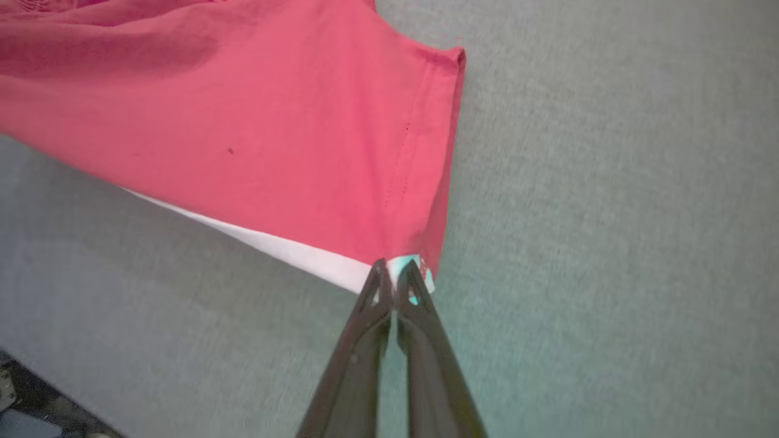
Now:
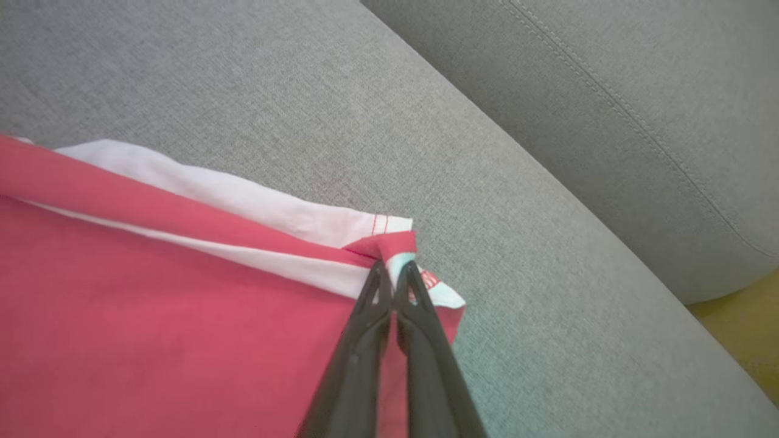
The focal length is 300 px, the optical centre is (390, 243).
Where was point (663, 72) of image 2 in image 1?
out of view
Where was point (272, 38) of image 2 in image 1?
out of view
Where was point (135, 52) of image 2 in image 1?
out of view
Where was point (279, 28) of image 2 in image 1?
out of view
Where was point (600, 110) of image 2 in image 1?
out of view
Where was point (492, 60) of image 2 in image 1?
out of view
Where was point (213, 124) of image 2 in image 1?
out of view
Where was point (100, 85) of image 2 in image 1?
out of view
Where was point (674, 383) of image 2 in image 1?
out of view
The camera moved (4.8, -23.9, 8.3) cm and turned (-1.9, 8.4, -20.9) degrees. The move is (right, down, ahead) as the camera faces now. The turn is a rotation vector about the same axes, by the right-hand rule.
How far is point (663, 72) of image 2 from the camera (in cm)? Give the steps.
Match in image 1: out of view, so can't triangulate
Depth ~ 25.6 cm
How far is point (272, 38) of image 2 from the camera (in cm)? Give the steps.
Match in image 1: out of view, so can't triangulate
Depth ~ 16.4 cm
